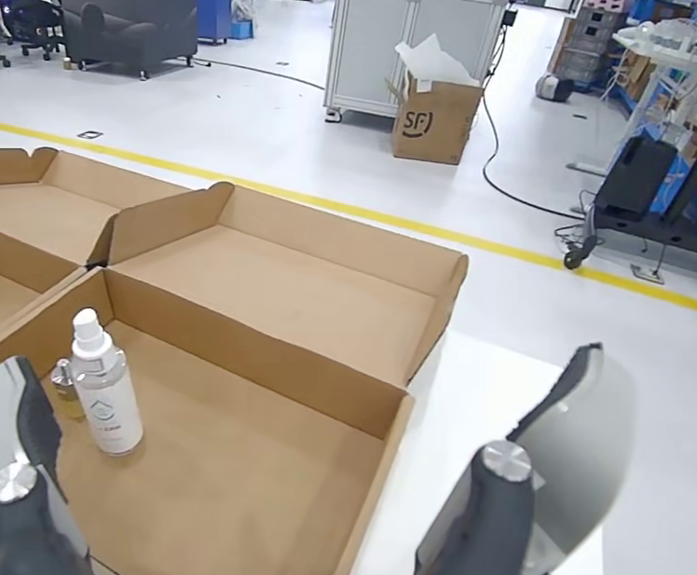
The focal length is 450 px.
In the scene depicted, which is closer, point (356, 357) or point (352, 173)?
point (356, 357)

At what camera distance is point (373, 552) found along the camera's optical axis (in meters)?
0.321

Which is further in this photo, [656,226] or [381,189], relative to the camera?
[381,189]

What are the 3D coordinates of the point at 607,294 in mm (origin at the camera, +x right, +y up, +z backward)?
(999, -31, -1863)

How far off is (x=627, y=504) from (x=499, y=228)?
1330 millimetres

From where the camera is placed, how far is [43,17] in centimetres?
375.9

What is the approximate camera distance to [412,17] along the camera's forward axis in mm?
2619

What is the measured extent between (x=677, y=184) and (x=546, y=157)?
0.904 meters

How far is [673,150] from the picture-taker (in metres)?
1.857

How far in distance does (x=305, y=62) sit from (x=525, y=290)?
3778 mm

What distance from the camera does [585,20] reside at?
4095mm

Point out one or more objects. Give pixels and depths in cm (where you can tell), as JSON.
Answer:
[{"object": "spray bottle", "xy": [105, 395], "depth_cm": 29.5}, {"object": "tiny bottle", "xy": [61, 387]}]

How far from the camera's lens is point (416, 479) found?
1.239 feet

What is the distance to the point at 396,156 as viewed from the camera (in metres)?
2.705

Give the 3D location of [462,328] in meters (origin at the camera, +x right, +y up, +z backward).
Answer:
(0.370, -0.138, -1.540)

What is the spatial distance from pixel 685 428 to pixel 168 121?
2995mm

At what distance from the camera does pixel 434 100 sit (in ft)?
8.219
